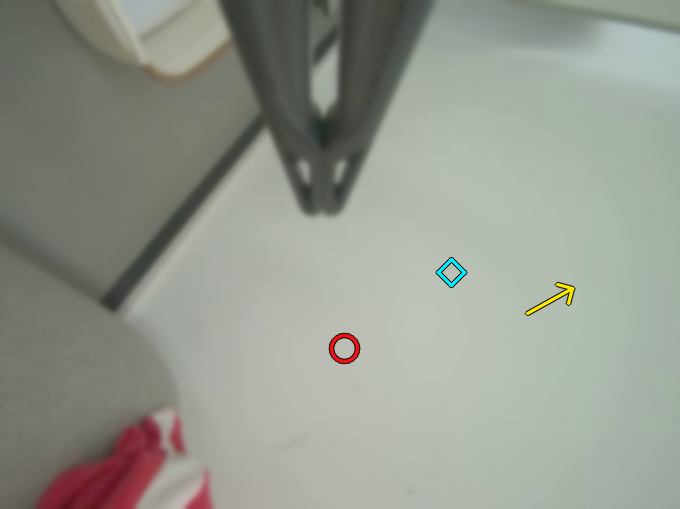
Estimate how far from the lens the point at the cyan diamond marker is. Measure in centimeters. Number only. 61.5
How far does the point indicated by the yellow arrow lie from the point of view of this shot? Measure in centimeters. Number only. 59.0
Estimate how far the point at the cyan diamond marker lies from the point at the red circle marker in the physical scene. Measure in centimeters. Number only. 22.6
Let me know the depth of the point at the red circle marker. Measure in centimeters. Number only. 56.1
